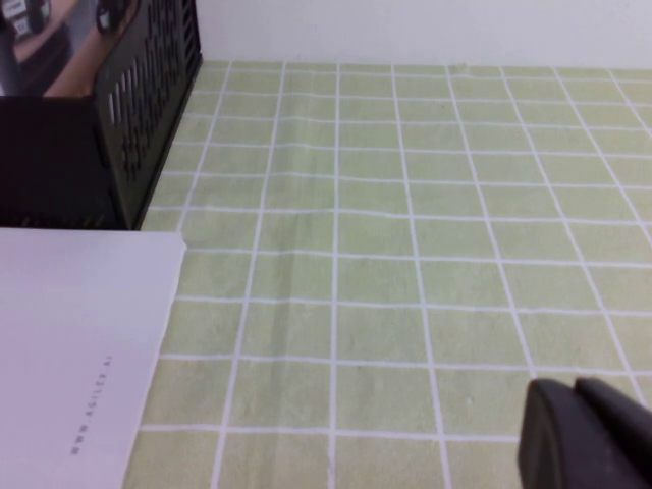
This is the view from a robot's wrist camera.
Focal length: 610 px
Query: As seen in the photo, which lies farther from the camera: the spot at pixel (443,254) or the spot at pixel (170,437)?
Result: The spot at pixel (443,254).
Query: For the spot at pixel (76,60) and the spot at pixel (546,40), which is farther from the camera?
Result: The spot at pixel (546,40).
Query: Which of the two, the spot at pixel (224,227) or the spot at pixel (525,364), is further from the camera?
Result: The spot at pixel (224,227).
